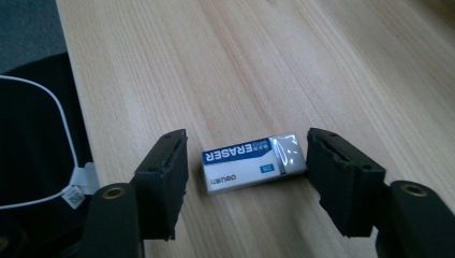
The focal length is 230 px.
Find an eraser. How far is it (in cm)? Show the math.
Pixel: (252, 161)
Opposite edges: (204, 173), (301, 151)
Size in pixels = sqrt((301 - 204)**2 + (173 - 151)**2) = 99 px
Actual size ~ 4.3 cm
Distance from the camera = focal length * actual size / size in pixels = 230 * 4.3 / 99 = 10.0 cm
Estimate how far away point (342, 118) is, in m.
0.12
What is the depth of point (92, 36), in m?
0.14
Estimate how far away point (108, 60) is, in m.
0.13
